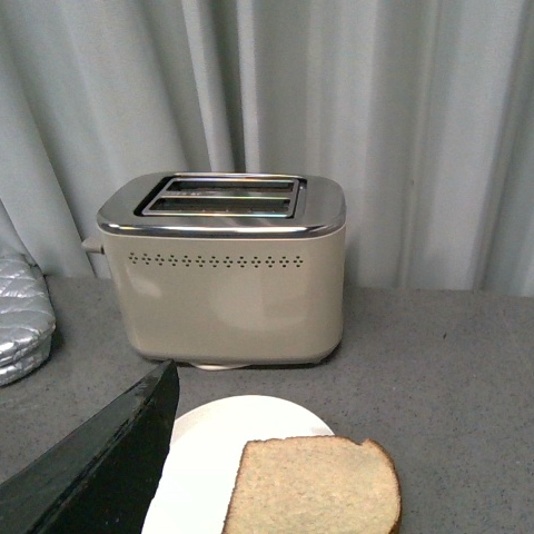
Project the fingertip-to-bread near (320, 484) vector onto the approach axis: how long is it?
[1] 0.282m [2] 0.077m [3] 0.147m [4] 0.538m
3
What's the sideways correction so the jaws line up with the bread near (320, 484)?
Left by 0.004m.
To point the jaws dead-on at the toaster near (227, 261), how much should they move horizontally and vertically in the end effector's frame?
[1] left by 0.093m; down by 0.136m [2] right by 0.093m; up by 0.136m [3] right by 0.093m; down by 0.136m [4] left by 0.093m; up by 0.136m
1
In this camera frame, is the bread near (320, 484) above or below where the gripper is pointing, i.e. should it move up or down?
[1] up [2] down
2
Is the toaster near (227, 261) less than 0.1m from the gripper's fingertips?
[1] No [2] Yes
1
